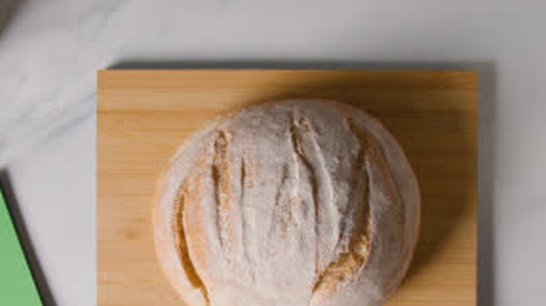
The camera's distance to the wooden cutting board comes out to 0.77 m.
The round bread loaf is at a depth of 0.68 m.
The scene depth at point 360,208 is 0.69 m.
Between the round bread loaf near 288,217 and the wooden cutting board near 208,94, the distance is 0.16 m.
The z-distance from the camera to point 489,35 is 0.78 m.
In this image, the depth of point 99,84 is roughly 0.78 m.
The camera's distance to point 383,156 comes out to 0.71 m.
